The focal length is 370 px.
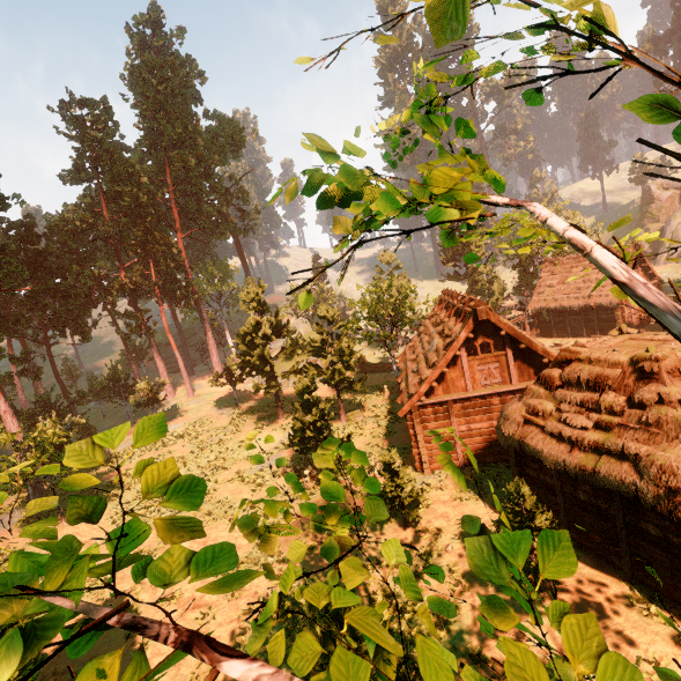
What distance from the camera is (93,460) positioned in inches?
85.6

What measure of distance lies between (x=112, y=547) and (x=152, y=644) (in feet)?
47.7

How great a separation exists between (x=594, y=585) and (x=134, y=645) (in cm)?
1515

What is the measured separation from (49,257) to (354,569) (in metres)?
46.8

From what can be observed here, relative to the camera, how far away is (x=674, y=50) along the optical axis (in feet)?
236

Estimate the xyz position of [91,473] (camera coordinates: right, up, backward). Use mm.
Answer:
(-19144, -10208, -28321)

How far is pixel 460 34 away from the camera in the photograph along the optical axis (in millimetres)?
1431

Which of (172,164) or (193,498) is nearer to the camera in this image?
(193,498)

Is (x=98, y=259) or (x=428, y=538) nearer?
(x=428, y=538)

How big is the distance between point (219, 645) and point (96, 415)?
57.7 meters

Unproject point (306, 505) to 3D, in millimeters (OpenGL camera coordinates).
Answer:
(-422, -2063, -4656)

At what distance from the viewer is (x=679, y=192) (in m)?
57.3

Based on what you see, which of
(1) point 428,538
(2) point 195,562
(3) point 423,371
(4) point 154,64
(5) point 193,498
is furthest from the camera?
(4) point 154,64

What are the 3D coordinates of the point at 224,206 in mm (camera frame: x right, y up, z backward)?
(-15926, 18481, -50274)

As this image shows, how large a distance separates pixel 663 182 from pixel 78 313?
8525 cm

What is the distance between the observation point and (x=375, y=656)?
6.63 ft

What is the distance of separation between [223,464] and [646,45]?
326 ft

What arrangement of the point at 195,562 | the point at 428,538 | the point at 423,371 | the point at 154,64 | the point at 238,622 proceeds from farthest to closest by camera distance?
1. the point at 154,64
2. the point at 423,371
3. the point at 428,538
4. the point at 238,622
5. the point at 195,562

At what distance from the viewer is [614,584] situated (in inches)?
449

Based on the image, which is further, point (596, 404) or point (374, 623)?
point (596, 404)

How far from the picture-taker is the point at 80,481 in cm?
203

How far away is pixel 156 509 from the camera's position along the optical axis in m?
21.6

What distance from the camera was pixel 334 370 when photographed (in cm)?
2551
